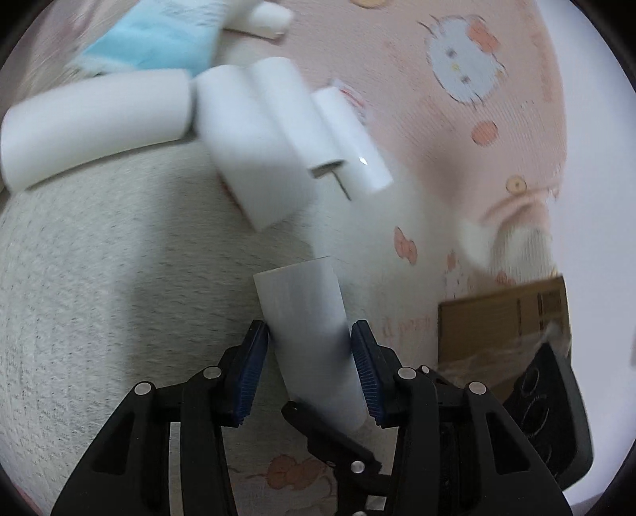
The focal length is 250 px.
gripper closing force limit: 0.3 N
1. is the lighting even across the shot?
No, there are soft shadows over the middle of the fabric and the right edge is brighter.
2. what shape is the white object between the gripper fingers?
a cylinder
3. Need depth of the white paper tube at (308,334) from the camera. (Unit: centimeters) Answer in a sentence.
It's about 11 centimetres away.
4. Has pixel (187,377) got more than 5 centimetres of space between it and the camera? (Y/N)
Y
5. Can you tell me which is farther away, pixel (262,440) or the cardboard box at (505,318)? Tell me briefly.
the cardboard box at (505,318)
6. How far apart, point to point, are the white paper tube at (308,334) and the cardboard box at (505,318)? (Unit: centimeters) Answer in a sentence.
They're about 28 centimetres apart.
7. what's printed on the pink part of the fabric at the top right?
It has a white cartoon cat face with a bow, plus small round button-like shapes.
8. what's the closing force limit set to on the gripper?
The gripper's closing force limit is 0.3 N.
